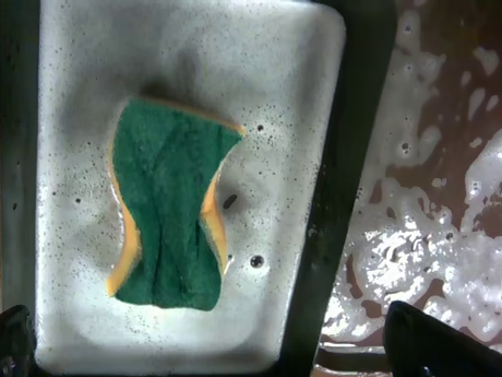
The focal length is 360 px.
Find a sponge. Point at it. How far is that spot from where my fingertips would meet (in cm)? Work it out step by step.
Where the fingertips would meet: at (208, 323), depth: about 9.5 cm
Sponge: at (172, 143), depth: about 18.5 cm
Ahead = object depth - fingertip depth = 18.5 - 9.5 = 9.0 cm
Right of the fingertips: about -2.0 cm
Down from the fingertips: about -6.2 cm
Straight-line distance = sqrt(ahead^2 + right^2 + down^2) = sqrt(9.0^2 + (-2.0)^2 + (-6.2)^2) = 11.1 cm
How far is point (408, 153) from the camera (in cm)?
24.3
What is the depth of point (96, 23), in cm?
19.2
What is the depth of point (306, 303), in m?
0.260
